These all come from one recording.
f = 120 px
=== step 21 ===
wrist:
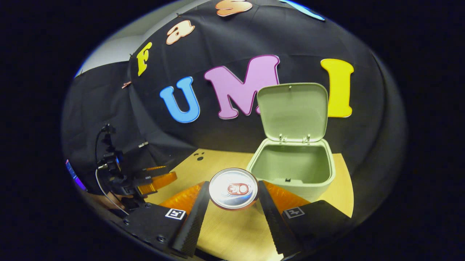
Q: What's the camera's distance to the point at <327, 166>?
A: 7in
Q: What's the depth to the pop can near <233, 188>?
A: 5in
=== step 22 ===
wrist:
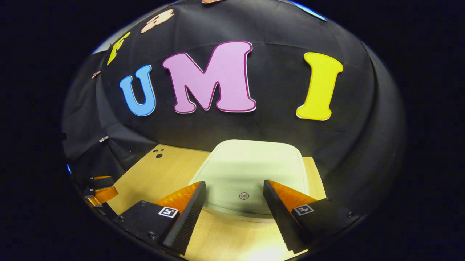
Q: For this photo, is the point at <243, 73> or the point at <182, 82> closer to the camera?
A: The point at <243, 73>
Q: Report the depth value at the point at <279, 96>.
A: 13in
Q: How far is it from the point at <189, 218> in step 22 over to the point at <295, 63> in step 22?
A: 17in
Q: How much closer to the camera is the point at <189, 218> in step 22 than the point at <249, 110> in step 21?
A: 17in
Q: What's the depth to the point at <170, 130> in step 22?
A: 23in
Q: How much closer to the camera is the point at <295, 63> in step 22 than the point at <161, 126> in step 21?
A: 22in
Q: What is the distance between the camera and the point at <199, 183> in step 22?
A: 5in
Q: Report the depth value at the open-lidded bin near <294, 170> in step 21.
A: 15in
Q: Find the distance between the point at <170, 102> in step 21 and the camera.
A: 24in
